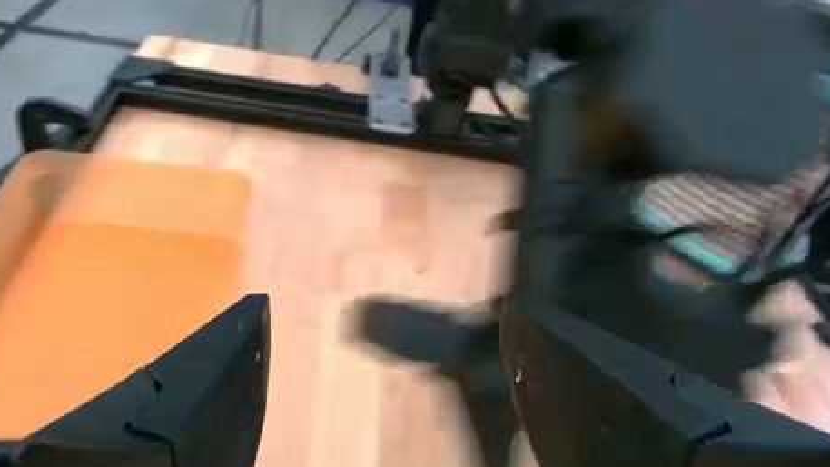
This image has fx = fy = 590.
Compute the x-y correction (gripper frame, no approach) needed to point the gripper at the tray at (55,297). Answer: Move the gripper 22.1 cm to the left and 15.9 cm down.
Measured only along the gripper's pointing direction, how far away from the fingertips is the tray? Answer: Around 30.2 cm forward.
